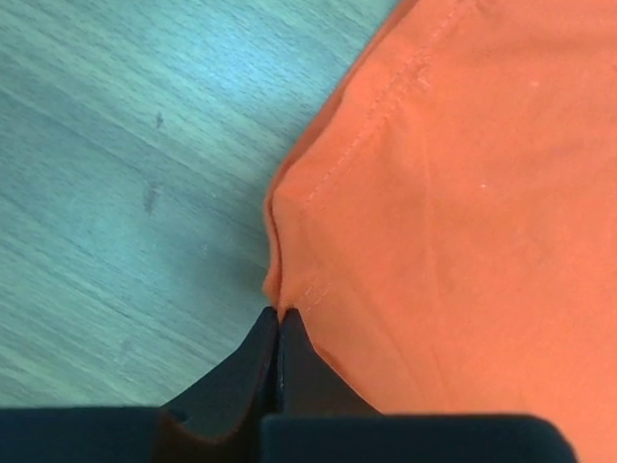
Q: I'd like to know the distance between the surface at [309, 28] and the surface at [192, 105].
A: Straight-line distance, the surface at [309, 28] to the surface at [192, 105]: 4.7 centimetres.
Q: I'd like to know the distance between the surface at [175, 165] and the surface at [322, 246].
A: Straight-line distance, the surface at [175, 165] to the surface at [322, 246]: 5.9 centimetres.
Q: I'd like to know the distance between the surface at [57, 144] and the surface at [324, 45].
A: Straight-line distance, the surface at [57, 144] to the surface at [324, 45]: 9.6 centimetres.
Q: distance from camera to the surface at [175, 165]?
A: The surface at [175, 165] has a depth from the camera of 17.9 centimetres.
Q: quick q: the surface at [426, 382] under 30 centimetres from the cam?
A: Yes.
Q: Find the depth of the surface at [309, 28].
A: Looking through the camera, the surface at [309, 28] is about 17.5 centimetres away.
